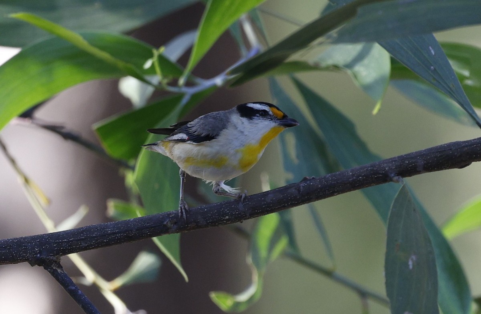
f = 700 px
**is the green leaf located at 302,153 behind the small bird located at 221,145 depth-wise
True or false?**
True

**is the spot at pixel 62,9 behind the spot at pixel 35,82 depth-wise
True or false?**
True

**is the thin twig located at 74,139 behind the spot at pixel 411,266 depth-wise
True or false?**
True

**Camera-to-bamboo-like leaf located at 258,261 range (inches)?**
18.1 inches

**How far off is the spot at pixel 114,6 from whoever took this picture (inches)?**
18.6 inches

**In the actual world, the thin twig located at 74,139 is how far from the green leaf located at 302,153 (inches)?**
6.0 inches

